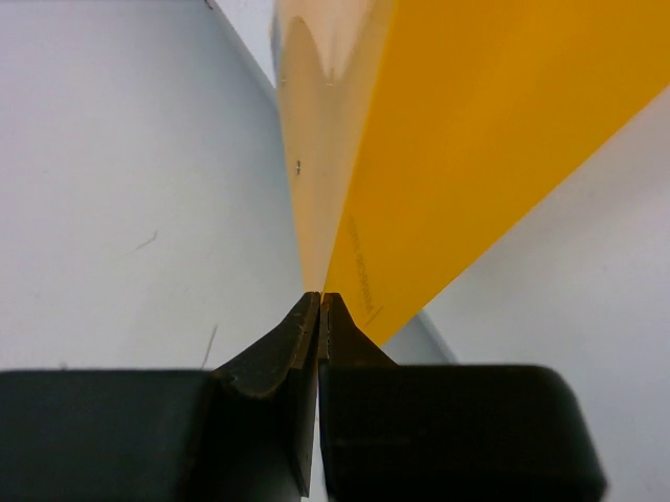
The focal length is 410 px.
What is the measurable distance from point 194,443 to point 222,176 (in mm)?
460

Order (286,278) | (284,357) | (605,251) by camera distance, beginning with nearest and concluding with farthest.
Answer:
1. (284,357)
2. (605,251)
3. (286,278)

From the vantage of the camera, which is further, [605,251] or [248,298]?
[248,298]

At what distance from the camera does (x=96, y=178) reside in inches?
15.80

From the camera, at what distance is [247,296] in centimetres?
42.8

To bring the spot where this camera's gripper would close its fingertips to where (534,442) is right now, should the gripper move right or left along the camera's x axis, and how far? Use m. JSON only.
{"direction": "right", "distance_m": 0.021}

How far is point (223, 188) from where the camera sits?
18.09 inches

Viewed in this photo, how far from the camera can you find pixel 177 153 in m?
0.45

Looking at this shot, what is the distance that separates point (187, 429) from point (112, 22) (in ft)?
1.91

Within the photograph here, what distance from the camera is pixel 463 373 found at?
0.03 meters

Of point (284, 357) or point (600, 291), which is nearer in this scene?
point (284, 357)

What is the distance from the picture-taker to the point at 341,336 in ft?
0.32

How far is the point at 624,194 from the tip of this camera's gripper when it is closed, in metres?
0.20

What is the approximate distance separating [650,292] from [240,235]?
1.188 ft

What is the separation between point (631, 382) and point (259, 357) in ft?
0.94

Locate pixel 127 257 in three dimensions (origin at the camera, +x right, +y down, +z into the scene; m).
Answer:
(-0.202, 0.001, 0.390)

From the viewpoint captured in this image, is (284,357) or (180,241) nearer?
(284,357)

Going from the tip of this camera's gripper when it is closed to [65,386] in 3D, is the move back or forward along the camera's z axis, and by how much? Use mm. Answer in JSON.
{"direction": "back", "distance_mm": 116}

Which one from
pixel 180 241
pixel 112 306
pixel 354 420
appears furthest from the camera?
pixel 180 241

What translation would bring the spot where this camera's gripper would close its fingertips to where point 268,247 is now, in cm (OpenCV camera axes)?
(-7.1, -2.7, 30.8)

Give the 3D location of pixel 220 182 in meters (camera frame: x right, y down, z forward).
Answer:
(-0.132, -0.084, 0.460)

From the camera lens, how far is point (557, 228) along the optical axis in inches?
10.41

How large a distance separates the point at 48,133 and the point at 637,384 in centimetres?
53.8

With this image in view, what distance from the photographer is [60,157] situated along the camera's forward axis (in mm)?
392

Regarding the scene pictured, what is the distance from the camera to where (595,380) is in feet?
0.94

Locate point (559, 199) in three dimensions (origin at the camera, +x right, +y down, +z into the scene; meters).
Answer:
(0.140, -0.036, 0.256)

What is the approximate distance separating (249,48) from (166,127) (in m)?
0.13
